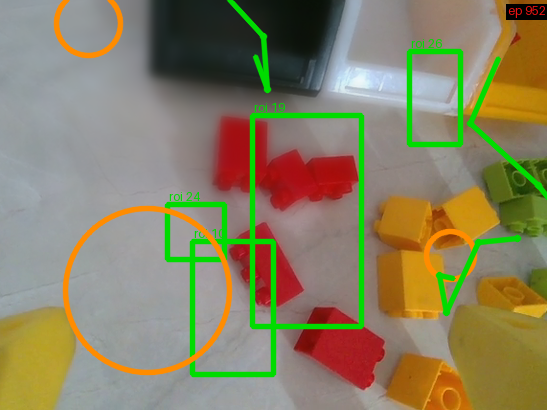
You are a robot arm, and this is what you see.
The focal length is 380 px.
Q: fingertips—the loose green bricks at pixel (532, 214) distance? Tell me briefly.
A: 0.284 m away.
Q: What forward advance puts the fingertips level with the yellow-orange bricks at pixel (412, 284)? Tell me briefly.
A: Estimated 0.121 m.
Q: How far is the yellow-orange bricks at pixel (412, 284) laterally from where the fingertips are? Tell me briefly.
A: Roughly 0.100 m right for the yellow-orange bricks at pixel (412, 284).
